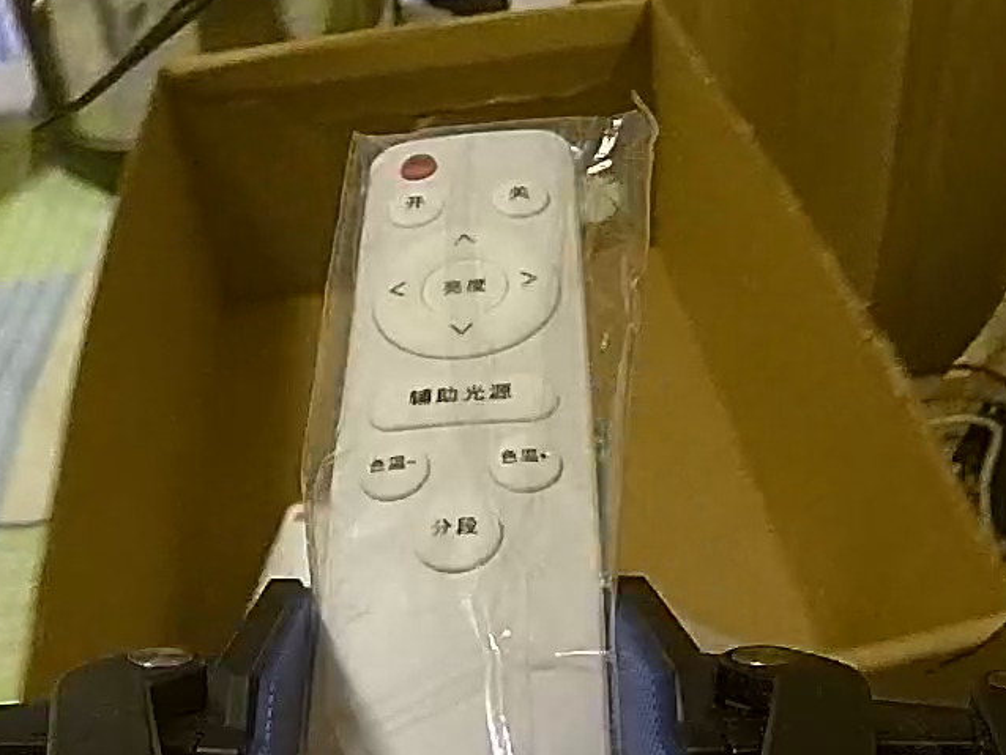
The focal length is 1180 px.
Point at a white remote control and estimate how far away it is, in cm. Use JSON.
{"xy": [456, 751], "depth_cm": 12.8}
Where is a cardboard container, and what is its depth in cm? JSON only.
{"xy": [789, 502], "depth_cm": 39.0}
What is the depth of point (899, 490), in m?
0.280
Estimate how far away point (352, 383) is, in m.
0.166
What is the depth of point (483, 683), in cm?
13.2
